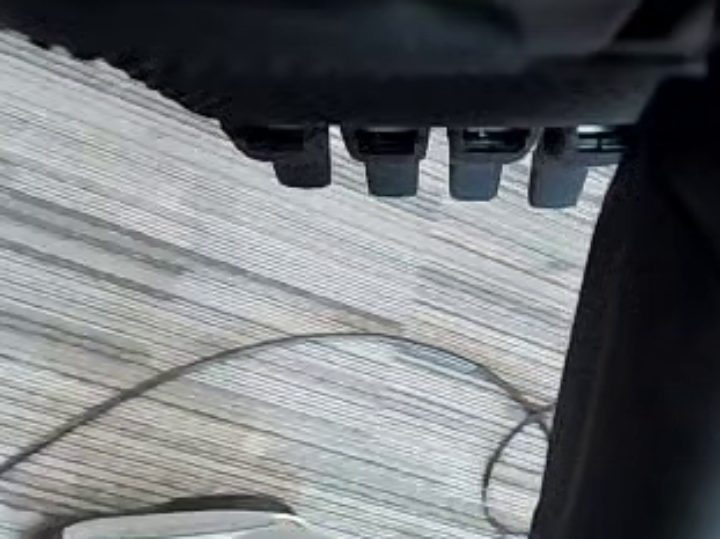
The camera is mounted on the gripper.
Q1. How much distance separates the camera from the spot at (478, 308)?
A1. ~648 millimetres.

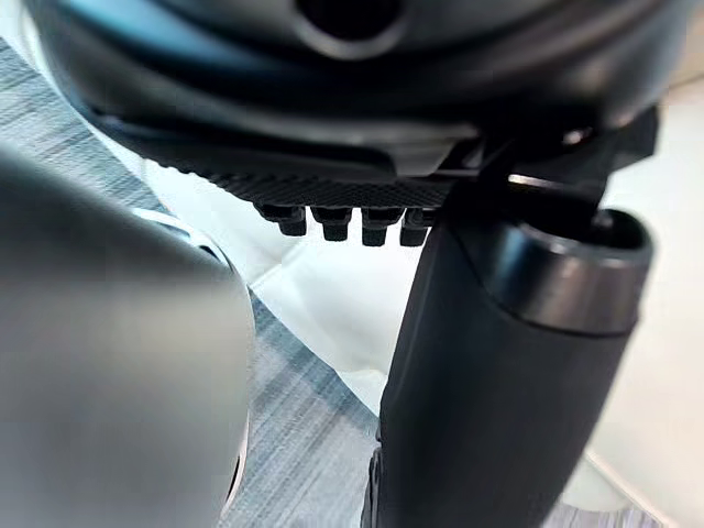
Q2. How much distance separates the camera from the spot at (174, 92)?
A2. ~43 millimetres.

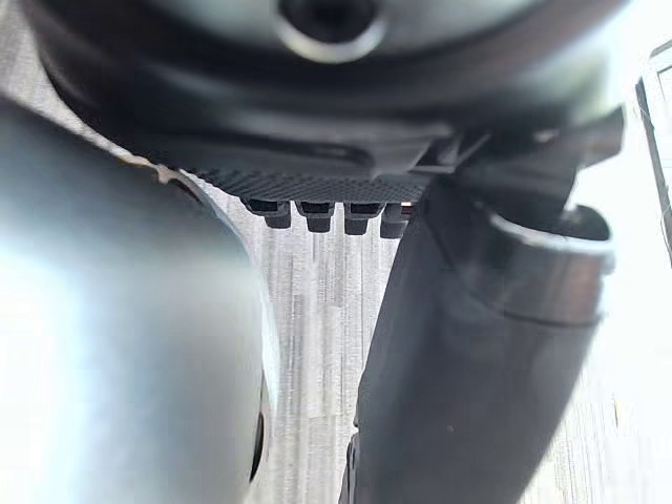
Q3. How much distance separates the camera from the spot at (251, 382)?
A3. ~75 millimetres.

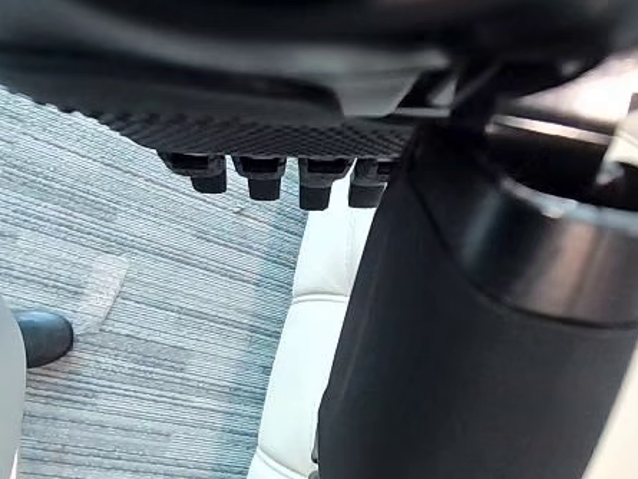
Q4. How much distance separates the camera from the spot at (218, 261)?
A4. ~630 millimetres.

